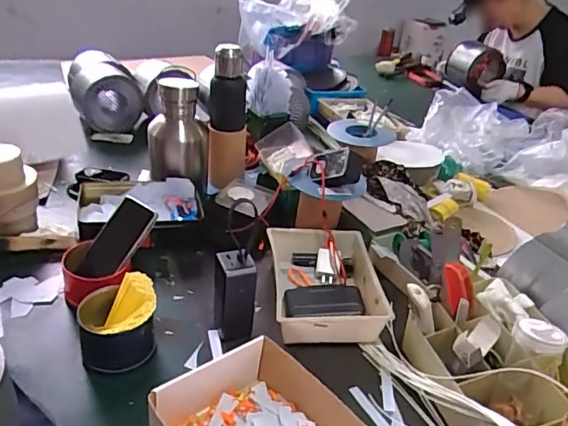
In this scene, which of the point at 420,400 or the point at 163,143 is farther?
the point at 163,143

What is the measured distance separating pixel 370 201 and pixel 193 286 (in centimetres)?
39.5

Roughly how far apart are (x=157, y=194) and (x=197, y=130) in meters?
0.15

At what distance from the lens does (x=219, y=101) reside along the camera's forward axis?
112.2 cm

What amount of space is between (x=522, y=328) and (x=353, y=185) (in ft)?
1.27

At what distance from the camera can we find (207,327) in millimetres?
780

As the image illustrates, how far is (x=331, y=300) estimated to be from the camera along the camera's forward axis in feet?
2.73

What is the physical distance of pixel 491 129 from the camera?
4.723 feet

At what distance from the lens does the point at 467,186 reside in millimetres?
1155

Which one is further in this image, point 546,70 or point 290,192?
point 546,70

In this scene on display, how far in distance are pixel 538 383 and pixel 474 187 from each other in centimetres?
65.1

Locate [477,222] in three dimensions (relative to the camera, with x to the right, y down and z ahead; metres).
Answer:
(0.446, 0.023, 1.183)

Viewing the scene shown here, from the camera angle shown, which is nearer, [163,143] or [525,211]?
[163,143]

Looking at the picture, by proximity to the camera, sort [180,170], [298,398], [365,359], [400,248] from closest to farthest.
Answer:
1. [298,398]
2. [365,359]
3. [400,248]
4. [180,170]

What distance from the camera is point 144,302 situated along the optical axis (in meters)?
0.69

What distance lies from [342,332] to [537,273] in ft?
1.08

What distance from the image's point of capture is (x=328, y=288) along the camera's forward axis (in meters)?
0.86

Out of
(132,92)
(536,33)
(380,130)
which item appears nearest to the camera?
(380,130)

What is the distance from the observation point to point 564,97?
5.510 feet

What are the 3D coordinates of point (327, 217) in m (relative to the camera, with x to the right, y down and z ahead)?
(0.078, 0.009, 0.928)

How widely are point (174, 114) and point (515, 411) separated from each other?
0.77 metres

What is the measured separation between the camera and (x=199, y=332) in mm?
773

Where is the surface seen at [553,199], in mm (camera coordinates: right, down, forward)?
(647, -31, 1233)
